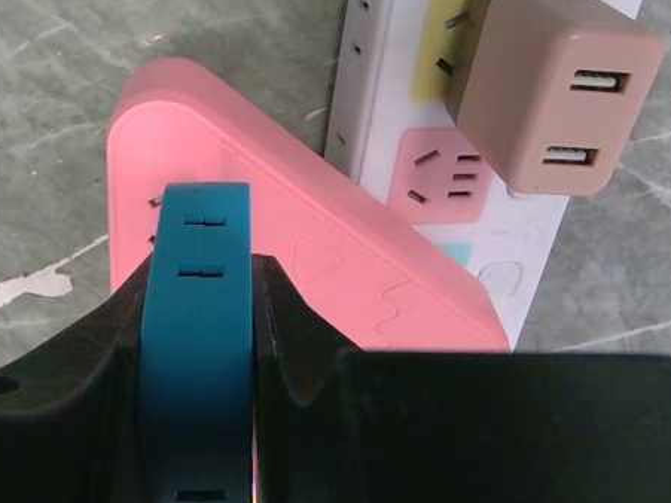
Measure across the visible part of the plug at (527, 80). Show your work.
Actual size ≈ 4.6 cm
Edge pixels: (460, 51), (631, 126)
Size in pixels = √((631 − 460)² + (126 − 51)²) = 187 px
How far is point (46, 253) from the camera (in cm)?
22.1
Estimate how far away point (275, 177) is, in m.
0.158
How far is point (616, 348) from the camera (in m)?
0.304
